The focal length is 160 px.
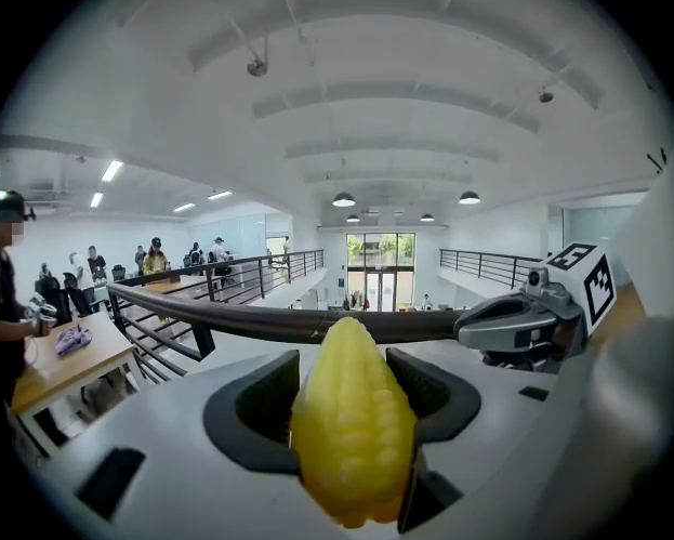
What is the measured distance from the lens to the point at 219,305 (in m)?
0.466

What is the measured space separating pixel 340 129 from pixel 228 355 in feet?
12.941

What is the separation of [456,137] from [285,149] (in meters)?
3.928

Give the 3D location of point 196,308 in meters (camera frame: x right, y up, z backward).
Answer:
(-0.484, -0.133, -0.456)

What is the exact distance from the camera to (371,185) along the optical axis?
5.260m

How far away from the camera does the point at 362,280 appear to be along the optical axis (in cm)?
781.8

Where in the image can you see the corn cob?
(354, 429)

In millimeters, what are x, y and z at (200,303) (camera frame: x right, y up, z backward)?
(-484, -118, -480)

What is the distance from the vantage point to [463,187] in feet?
14.674

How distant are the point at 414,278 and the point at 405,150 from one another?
5626 mm

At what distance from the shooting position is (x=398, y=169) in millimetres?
4140

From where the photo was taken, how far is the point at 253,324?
0.406 metres

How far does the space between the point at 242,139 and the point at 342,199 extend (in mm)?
2243

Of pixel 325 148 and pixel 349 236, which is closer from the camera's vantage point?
pixel 325 148

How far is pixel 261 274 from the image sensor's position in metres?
3.245

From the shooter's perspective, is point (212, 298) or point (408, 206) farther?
point (408, 206)

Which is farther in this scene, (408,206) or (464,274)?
(408,206)

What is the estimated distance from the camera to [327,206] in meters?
7.025
